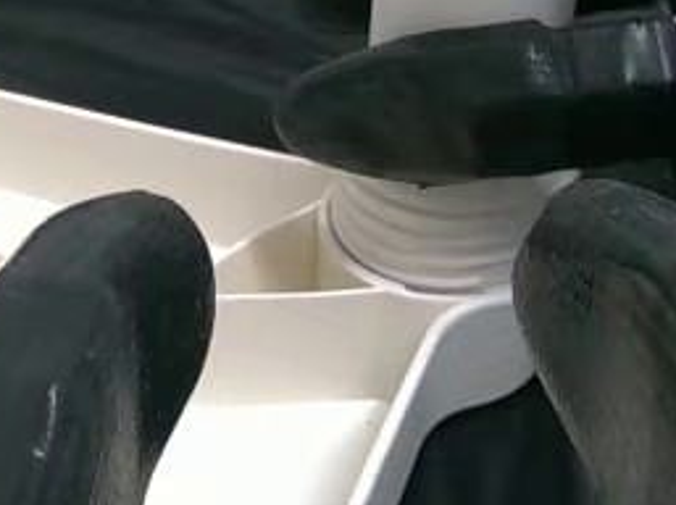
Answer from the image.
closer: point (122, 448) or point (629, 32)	point (122, 448)
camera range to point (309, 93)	6.7 inches
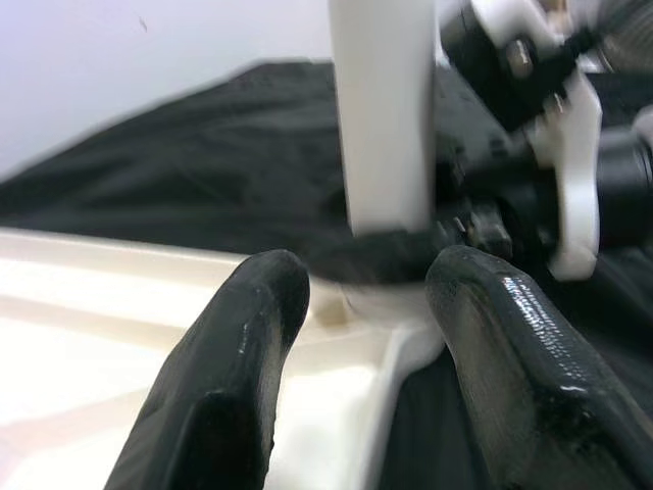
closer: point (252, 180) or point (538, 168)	point (538, 168)
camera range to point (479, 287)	2.9 inches
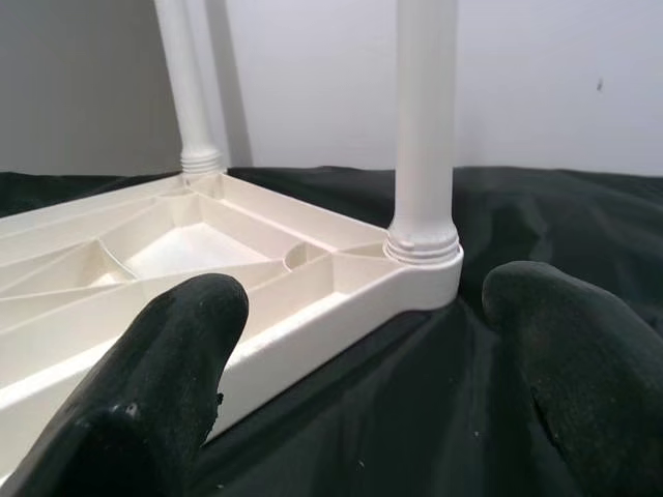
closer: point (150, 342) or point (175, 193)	point (150, 342)
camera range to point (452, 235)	10.9 inches
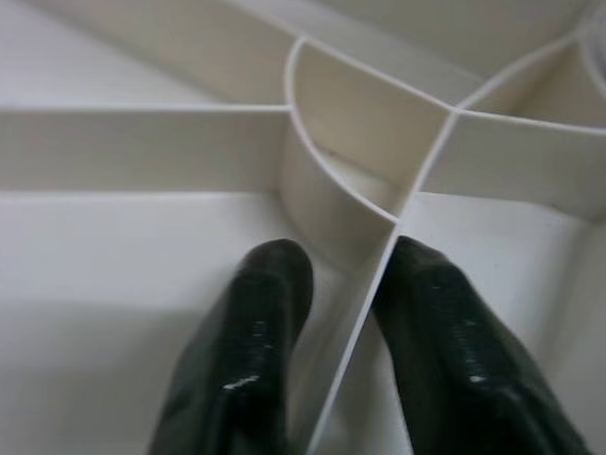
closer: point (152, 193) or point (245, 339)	point (245, 339)
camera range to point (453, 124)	3.9 inches
